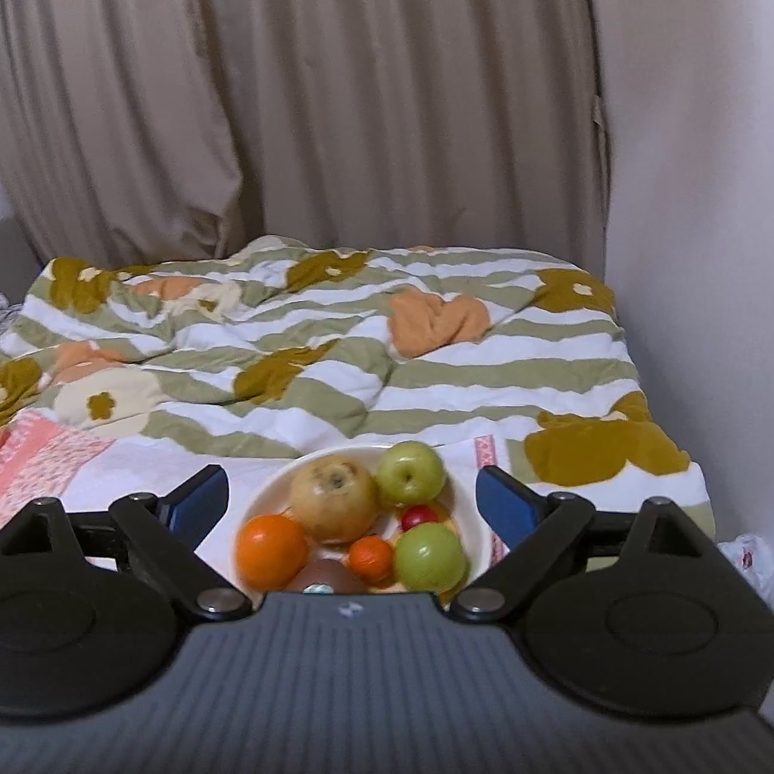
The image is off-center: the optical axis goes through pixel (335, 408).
Q: Give the green apple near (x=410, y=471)'s coordinates in the camera frame, in centimetres, with axes x right, y down, z forward.
A: (4.7, 7.9, 32.6)
